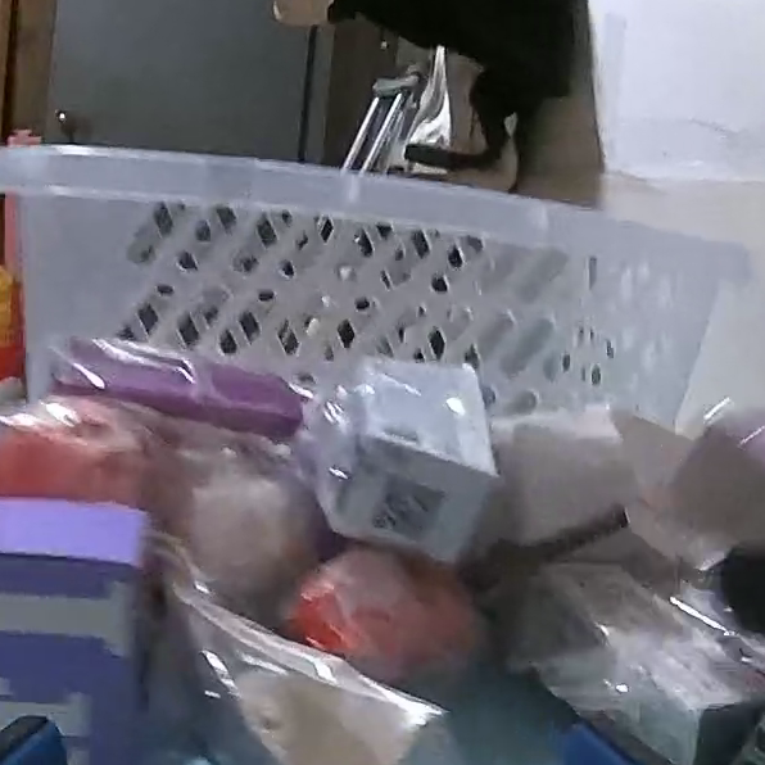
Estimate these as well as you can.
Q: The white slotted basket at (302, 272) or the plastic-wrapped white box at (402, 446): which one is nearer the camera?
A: plastic-wrapped white box
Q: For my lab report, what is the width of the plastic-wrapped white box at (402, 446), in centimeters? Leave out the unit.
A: 4.1
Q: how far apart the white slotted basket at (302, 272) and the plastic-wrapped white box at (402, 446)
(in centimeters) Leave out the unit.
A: 10.0
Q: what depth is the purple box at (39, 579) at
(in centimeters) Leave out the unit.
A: 16.4
